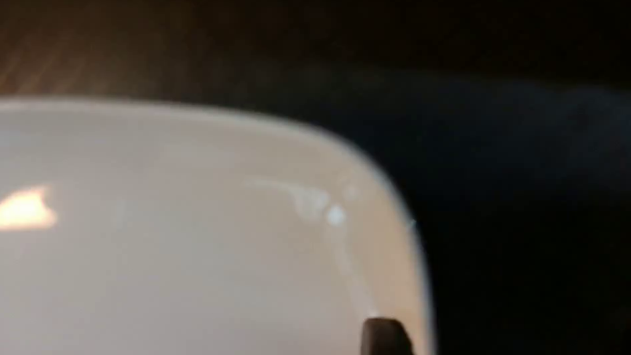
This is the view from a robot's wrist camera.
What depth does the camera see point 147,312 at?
0.235 meters.
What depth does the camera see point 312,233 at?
0.221 meters.
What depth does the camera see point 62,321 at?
0.240 meters.
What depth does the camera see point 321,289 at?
0.220 meters.
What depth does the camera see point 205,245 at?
0.230 meters.
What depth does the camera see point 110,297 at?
0.238 meters.
